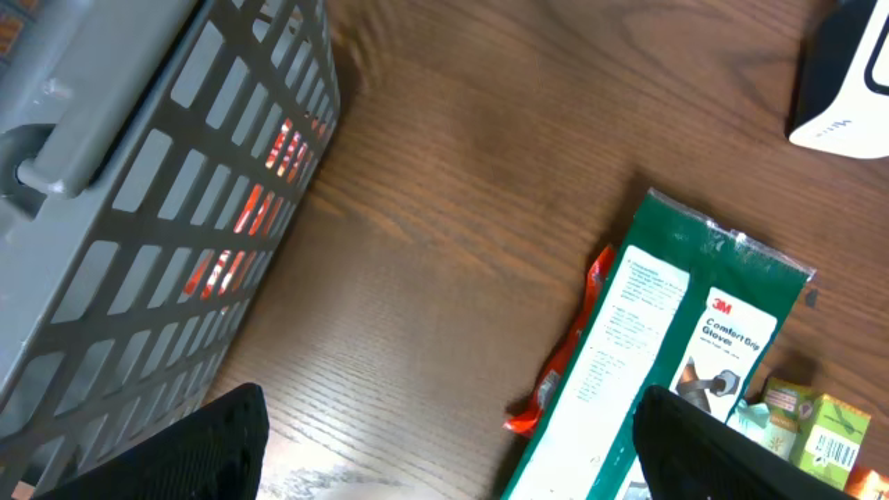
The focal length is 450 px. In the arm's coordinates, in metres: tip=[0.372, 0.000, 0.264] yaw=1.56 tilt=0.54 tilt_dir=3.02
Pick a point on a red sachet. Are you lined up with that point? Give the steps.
Red sachet: at (520, 424)
Where the gripper would land: (422, 319)
Error right in the picture ≈ 0.079 m
Error up in the picture ≈ -0.081 m
Picture right, in the arm's axes = (cos(yaw), sin(yaw)) = (cos(1.56), sin(1.56)) = (0.011, 1.000)
Picture up, in the arm's axes = (-sin(yaw), cos(yaw)) = (-1.000, 0.011)
Move = error right × picture right + error up × picture up = 0.079 × (0.011, 1.000) + (-0.081) × (-1.000, 0.011) = (0.082, 0.078) m
Goal = tip + move = (0.372, 0.000) + (0.082, 0.078) = (0.454, 0.078) m
Distance to move = √(0.082² + 0.078²) = 0.113 m
Lined up (within 0.02 m)? 0.113 ≥ 0.02, so no
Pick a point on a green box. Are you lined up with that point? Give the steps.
Green box: at (835, 425)
Where the gripper would land: (422, 319)
Error right in the picture ≈ 0.296 m
Error up in the picture ≈ -0.070 m
Picture right, in the arm's axes = (cos(yaw), sin(yaw)) = (cos(1.56), sin(1.56)) = (0.011, 1.000)
Picture up, in the arm's axes = (-sin(yaw), cos(yaw)) = (-1.000, 0.011)
Move = error right × picture right + error up × picture up = 0.296 × (0.011, 1.000) + (-0.070) × (-1.000, 0.011) = (0.073, 0.295) m
Goal = tip + move = (0.372, 0.000) + (0.073, 0.295) = (0.445, 0.295) m
Distance to move = √(0.073² + 0.295²) = 0.304 m
Lined up (within 0.02 m)? 0.304 ≥ 0.02, so no
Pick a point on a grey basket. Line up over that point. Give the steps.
Grey basket: at (136, 252)
Where the gripper would land: (422, 319)
Error right in the picture ≈ -0.097 m
Error up in the picture ≈ 0.036 m
Picture right, in the arm's axes = (cos(yaw), sin(yaw)) = (cos(1.56), sin(1.56)) = (0.011, 1.000)
Picture up, in the arm's axes = (-sin(yaw), cos(yaw)) = (-1.000, 0.011)
Move = error right × picture right + error up × picture up = -0.097 × (0.011, 1.000) + 0.036 × (-1.000, 0.011) = (-0.037, -0.097) m
Goal = tip + move = (0.372, 0.000) + (-0.037, -0.097) = (0.335, -0.097) m
Distance to move = √((-0.037)² + (-0.097)²) = 0.104 m
Lined up before moving (within 0.02 m)? 0.104 ≥ 0.02, so no
